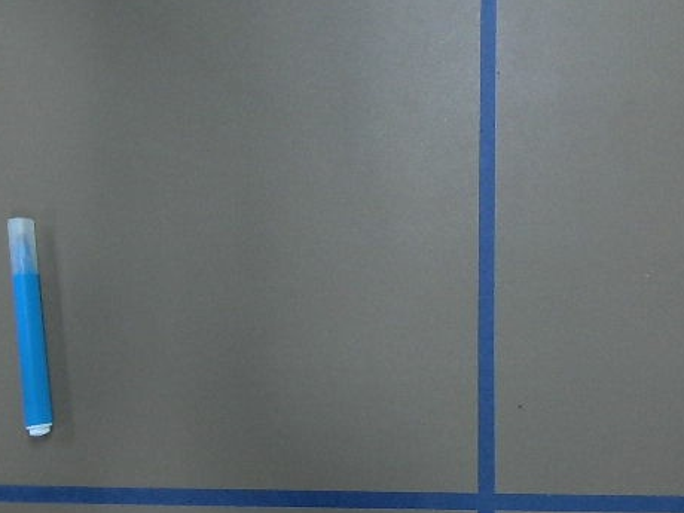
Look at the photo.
Query: Are the camera and the spot at <214, 286> separated by more than 56 cm? Answer in JSON.
Result: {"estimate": false}
Query: Are the camera and the spot at <321, 182> separated by more than 20 cm? Answer in JSON.
Result: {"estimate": true}
Query: Are the camera and the spot at <302, 271> separated by more than 26 cm? Answer in JSON.
Result: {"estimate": true}
